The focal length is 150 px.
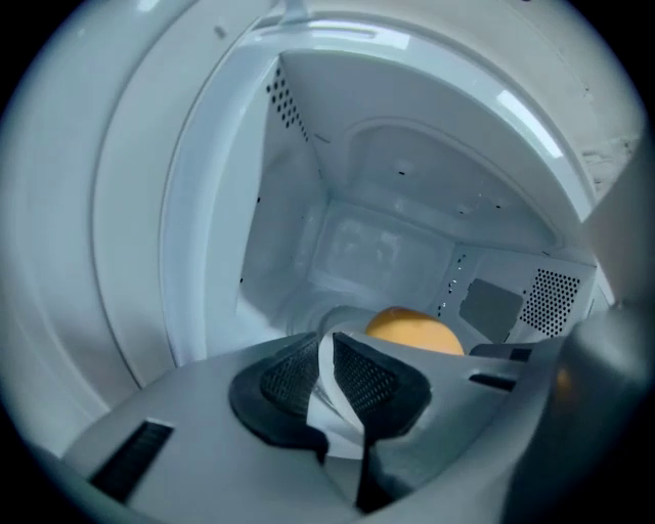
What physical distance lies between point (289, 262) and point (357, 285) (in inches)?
6.17

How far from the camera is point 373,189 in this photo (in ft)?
0.679

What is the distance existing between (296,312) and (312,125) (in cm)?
19.4

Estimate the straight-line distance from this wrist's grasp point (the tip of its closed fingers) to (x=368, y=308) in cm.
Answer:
18.3

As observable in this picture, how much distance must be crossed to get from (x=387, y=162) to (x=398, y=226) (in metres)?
0.171

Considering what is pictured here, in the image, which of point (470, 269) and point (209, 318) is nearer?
point (209, 318)

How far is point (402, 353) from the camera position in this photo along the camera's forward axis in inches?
2.70

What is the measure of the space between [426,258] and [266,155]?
32.6 centimetres

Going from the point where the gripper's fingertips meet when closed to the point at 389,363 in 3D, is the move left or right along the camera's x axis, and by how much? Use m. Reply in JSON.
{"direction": "right", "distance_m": 0.021}

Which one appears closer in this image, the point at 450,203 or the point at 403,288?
the point at 450,203

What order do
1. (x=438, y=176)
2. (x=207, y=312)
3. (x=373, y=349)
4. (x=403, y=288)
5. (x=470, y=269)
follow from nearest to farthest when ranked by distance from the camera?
(x=207, y=312) → (x=373, y=349) → (x=438, y=176) → (x=470, y=269) → (x=403, y=288)

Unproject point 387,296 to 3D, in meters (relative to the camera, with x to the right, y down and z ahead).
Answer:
(0.129, 0.078, 0.313)

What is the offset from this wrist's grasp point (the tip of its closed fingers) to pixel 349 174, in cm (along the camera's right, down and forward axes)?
(1.9, -15.4, 5.6)

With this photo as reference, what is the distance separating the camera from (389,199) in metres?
0.220

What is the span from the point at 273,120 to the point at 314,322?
0.195 metres

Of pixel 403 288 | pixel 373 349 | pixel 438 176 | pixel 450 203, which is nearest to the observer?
pixel 373 349

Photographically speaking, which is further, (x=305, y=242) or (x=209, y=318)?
(x=305, y=242)

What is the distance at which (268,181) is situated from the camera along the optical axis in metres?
0.089

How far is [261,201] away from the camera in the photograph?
0.325ft

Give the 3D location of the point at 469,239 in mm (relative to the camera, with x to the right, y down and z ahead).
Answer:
(256, -36, 219)

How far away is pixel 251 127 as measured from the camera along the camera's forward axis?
0.142ft

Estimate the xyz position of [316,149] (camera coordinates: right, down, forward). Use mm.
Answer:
(-8, -90, 110)

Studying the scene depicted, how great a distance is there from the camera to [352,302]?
28.0 cm

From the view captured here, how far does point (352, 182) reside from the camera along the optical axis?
0.642 ft

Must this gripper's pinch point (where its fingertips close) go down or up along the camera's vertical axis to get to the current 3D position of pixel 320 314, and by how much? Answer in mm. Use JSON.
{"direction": "down", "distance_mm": 24}

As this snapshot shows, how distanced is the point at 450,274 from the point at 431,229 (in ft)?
0.339

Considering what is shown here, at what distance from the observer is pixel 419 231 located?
0.903 ft
